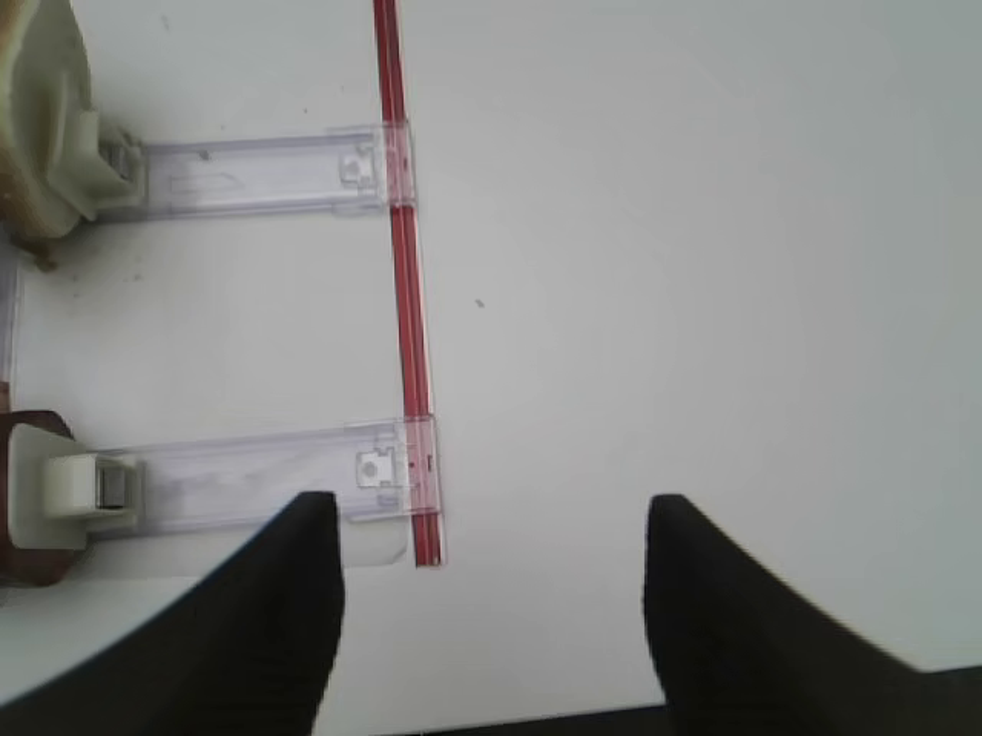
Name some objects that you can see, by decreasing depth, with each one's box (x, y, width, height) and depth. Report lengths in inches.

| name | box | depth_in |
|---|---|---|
| clear plastic strip | [100, 124, 316, 97] | 13.0 |
| red strip | [373, 0, 69, 567] | 12.8 |
| brown wooden part | [11, 236, 46, 37] | 12.3 |
| clear plastic strip | [0, 236, 18, 175] | 12.3 |
| clear plastic strip | [101, 417, 339, 118] | 11.7 |
| white plastic bracket | [46, 71, 100, 150] | 11.1 |
| white plastic bracket | [8, 425, 133, 125] | 9.7 |
| brown wooden part | [0, 411, 80, 176] | 9.3 |

